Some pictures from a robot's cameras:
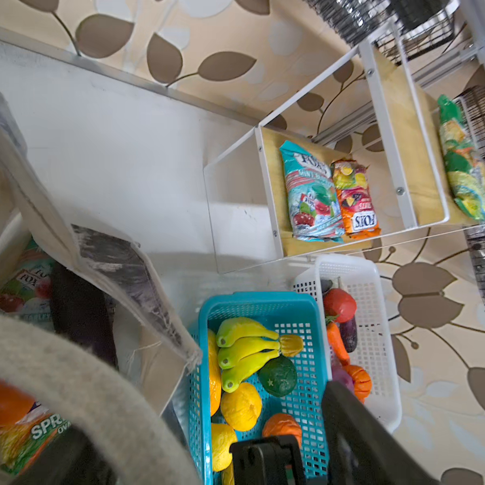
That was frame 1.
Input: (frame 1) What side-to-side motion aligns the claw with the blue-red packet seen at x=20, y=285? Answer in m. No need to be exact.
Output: Left 0.21 m
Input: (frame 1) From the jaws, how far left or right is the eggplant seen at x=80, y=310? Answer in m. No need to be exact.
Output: Left 0.15 m
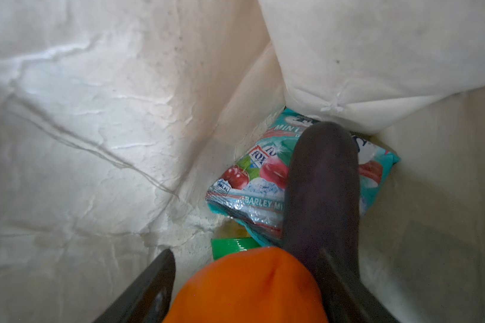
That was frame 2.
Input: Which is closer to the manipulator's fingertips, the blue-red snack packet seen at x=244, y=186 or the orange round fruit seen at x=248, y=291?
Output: The orange round fruit
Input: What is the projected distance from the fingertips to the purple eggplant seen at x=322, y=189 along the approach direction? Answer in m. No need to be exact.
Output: 0.03 m
